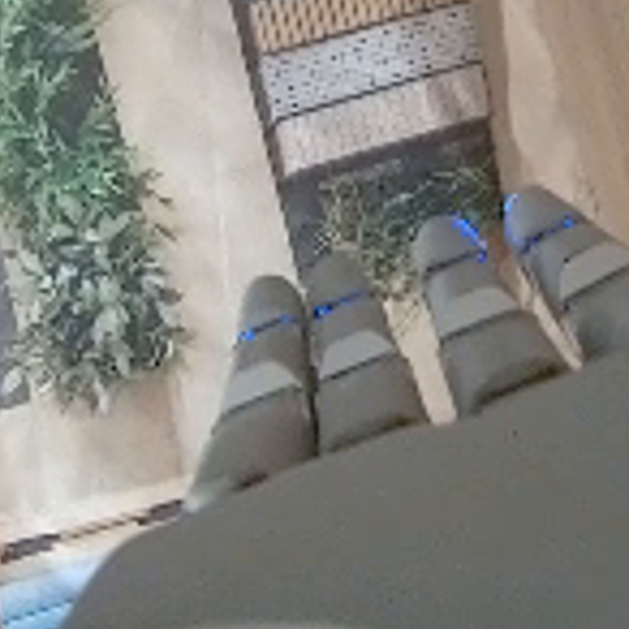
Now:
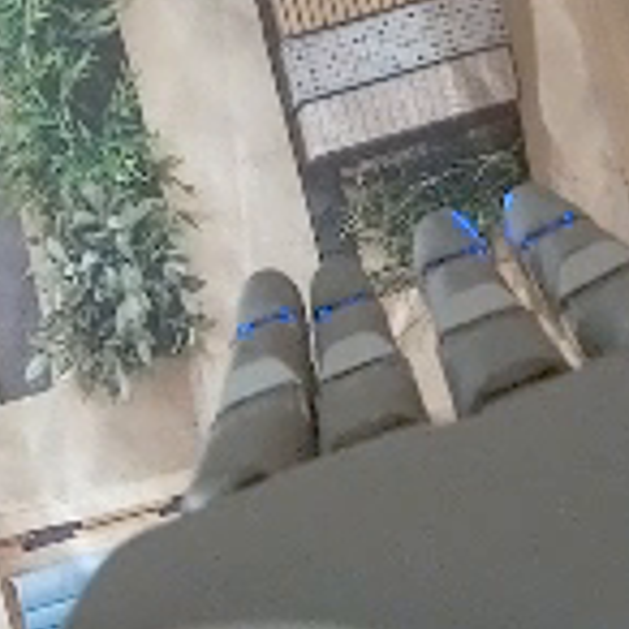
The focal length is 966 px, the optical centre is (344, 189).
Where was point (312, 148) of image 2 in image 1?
[289, 163]
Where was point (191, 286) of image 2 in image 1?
[169, 299]
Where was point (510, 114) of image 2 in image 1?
[482, 130]
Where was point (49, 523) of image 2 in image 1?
[26, 536]
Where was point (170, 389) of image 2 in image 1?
[148, 402]
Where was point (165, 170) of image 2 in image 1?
[144, 183]
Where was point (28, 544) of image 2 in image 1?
[4, 557]
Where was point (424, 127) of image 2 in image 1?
[398, 142]
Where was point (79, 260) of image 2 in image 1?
[56, 273]
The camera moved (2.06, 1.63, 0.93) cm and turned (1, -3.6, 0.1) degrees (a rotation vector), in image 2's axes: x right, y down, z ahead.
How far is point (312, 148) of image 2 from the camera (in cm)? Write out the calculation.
Same point in image 1: (289, 163)
Lens distortion: small
With the camera's turn undone = (289, 163) rotated by (-1, 3.6, -0.1) degrees = (350, 180)
Shift in x = 350 - 312 = 38 px
Pixels from centre = 350 - 344 = 6 px
Depth = (focal length · move right - pixels from centre · move ahead) / shift = (966 · 2.06 - 6 · 0.93) / 38 = (1989.96 - 5.58) / 38 = 1984.38 / 38 = 52.2 cm
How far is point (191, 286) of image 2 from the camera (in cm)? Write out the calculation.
Same point in image 1: (169, 299)
Lens distortion: small, but non-square pixels can throw off triangulation
Depth ≈ 52.2 cm
